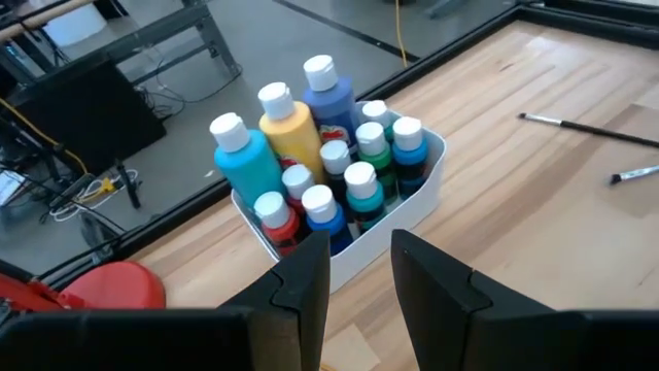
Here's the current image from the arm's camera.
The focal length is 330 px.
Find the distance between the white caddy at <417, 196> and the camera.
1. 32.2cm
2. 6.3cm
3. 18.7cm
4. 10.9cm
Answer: 1.
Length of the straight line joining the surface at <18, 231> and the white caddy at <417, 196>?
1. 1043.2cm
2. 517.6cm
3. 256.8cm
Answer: 3.
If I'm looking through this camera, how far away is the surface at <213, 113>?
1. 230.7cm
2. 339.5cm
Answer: 1.
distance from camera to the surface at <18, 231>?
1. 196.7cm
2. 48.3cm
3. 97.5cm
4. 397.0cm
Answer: 1.
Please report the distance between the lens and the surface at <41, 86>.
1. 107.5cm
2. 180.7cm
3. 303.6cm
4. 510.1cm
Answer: 2.
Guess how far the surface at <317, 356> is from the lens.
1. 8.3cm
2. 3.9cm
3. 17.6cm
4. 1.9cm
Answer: 1.
